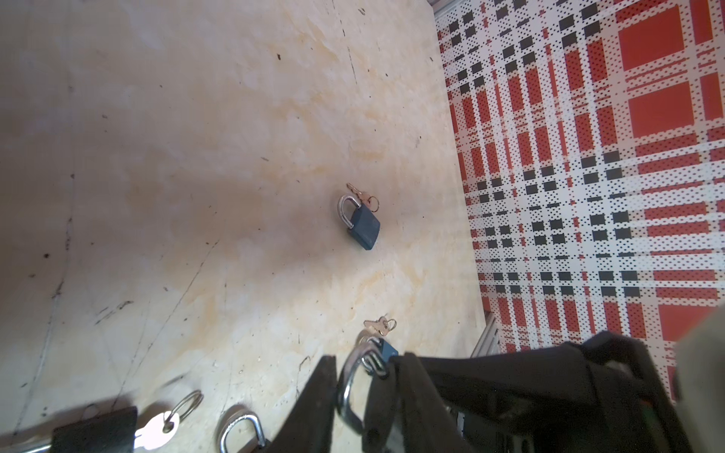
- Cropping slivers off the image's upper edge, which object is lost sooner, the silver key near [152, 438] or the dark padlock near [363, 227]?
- the dark padlock
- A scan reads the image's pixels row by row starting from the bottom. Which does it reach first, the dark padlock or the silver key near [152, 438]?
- the silver key
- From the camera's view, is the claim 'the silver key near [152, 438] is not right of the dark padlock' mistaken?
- no
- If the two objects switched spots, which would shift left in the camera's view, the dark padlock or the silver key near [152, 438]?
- the dark padlock
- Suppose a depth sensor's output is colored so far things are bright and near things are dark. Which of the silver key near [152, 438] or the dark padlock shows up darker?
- the silver key
